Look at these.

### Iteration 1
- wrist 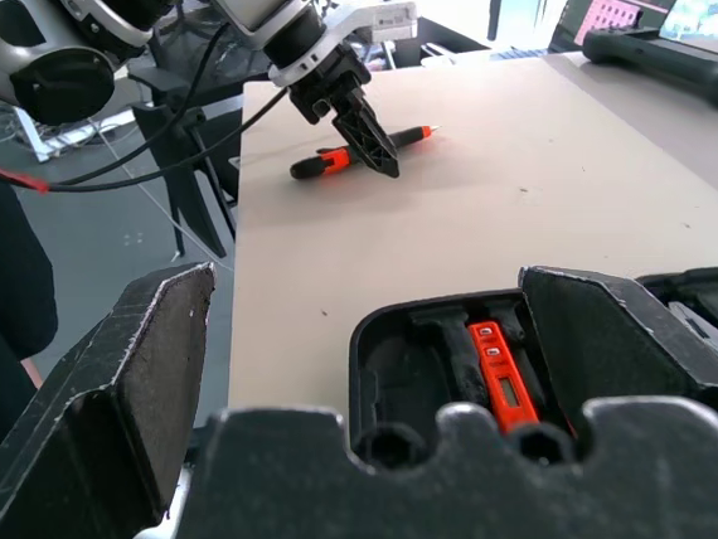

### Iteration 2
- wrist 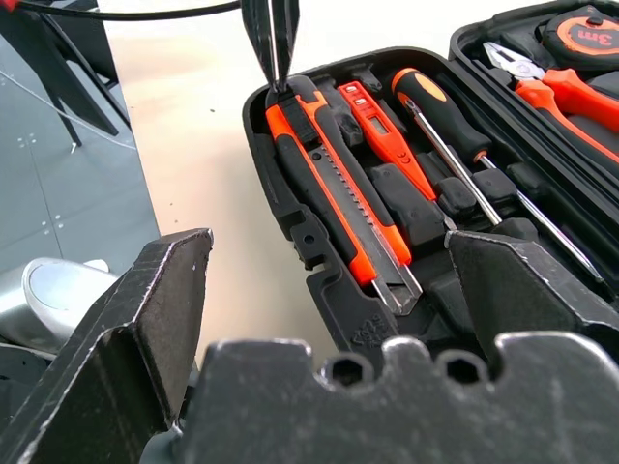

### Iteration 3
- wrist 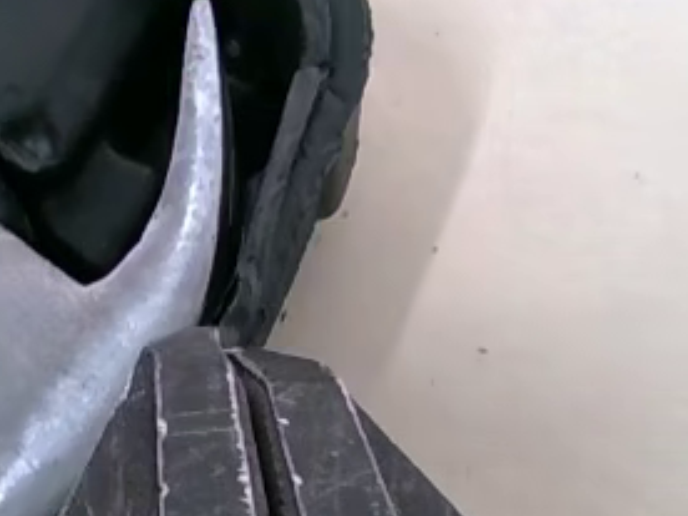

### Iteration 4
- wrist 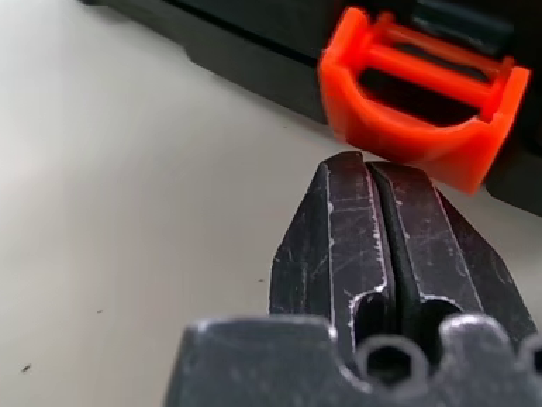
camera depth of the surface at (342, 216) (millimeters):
72
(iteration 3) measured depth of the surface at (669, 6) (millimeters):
163
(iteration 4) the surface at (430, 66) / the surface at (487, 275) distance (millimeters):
32
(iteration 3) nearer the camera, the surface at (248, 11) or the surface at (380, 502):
surface at (380, 502)
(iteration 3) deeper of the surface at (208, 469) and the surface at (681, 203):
surface at (681, 203)
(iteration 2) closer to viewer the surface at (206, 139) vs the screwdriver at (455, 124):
screwdriver at (455, 124)
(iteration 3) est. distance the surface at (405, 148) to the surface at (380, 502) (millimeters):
91
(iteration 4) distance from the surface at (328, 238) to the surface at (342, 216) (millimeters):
5
